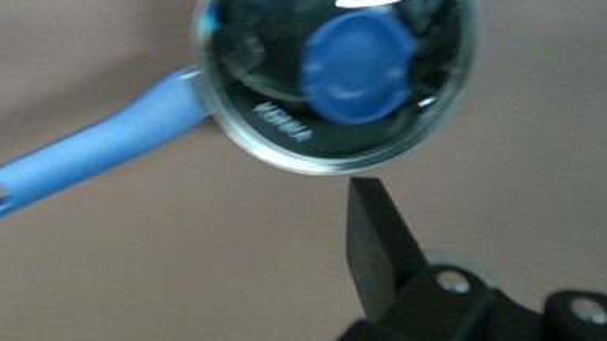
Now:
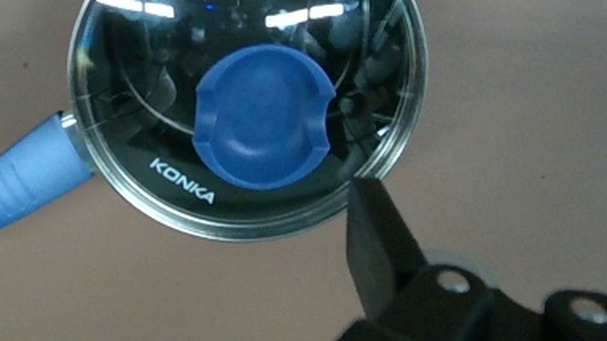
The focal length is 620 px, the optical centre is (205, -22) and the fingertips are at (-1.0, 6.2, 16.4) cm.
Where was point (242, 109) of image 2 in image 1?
[341, 60]
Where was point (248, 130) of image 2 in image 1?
[344, 76]
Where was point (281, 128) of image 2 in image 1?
[371, 75]
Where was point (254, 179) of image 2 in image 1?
[348, 115]
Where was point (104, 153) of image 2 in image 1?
[224, 98]
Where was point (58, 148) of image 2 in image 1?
[178, 97]
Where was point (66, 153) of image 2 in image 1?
[184, 101]
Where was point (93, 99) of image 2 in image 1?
[213, 56]
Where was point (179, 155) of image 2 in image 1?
[281, 101]
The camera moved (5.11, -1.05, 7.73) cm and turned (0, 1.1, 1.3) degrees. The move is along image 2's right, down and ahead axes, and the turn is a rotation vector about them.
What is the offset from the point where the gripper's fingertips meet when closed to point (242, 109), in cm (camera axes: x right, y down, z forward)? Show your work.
Match in image 1: (341, 60)
Lens distortion: small
Without the rotation = (341, 60) rotated by (0, -1.1, -1.3) degrees = (330, 57)
Parallax in x = 330 - 242 = 88 px
Pixels from centre = 330 - 205 = 125 px
Depth = (focal length * move right - pixels from centre * move ahead) / parallax = (620 * 5.11 - 125 * 7.73) / 88 = (3168.2 - 966.25) / 88 = 2201.95 / 88 = 25.0 cm
Right of the camera = (x - centre x) * depth / focal length = (242 - 205) * 25.0 / 620 = 1.5 cm
Down from the camera = (y - centre y) * depth / focal length = (109 - (-22)) * 25.0 / 620 = 5.3 cm
From the fingertips = (right, down, depth) - fingertips = (1.5, 5.3, 25.0) - (-1.0, 6.2, 16.4) = (2.5, -0.9, 8.6) cm
If I closed now, would that point be between the fingertips? no
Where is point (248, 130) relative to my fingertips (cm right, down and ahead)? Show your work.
Match in image 1: (344, 76)
Lens distortion: small
Without the rotation = (344, 76) rotated by (0, -1.1, -1.3) degrees = (334, 73)
Parallax in x = 334 - 248 = 86 px
Pixels from centre = 334 - 205 = 129 px
Depth = (focal length * move right - pixels from centre * move ahead) / parallax = (620 * 5.11 - 129 * 7.73) / 86 = (3168.2 - 997.17) / 86 = 2171.03 / 86 = 25.2 cm
Right of the camera = (x - centre x) * depth / focal length = (248 - 205) * 25.2 / 620 = 1.7 cm
Down from the camera = (y - centre y) * depth / focal length = (130 - (-22)) * 25.2 / 620 = 6.2 cm
From the fingertips = (right, down, depth) - fingertips = (1.7, 6.2, 25.2) - (-1.0, 6.2, 16.4) = (2.7, 0.0, 8.8) cm
If I closed now, would that point be between the fingertips? no
